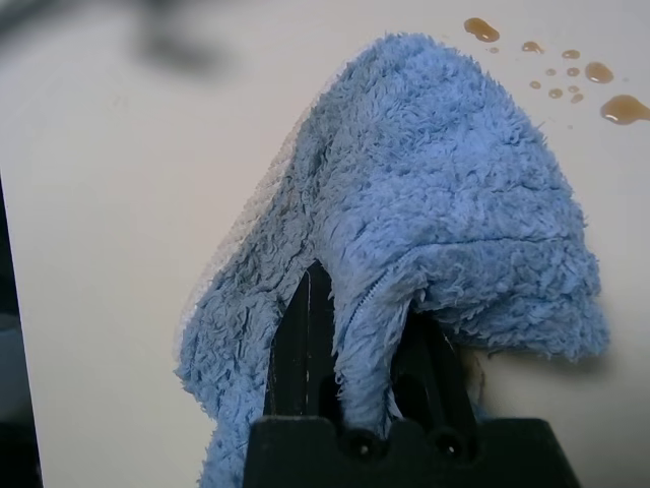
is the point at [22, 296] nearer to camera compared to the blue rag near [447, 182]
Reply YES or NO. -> NO
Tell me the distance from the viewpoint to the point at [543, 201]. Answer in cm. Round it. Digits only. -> 9
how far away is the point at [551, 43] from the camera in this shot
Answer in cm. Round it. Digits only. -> 15
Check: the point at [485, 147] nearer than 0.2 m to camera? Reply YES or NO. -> YES
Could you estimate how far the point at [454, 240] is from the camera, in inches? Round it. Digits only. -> 3
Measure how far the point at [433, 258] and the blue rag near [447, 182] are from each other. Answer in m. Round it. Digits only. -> 0.02
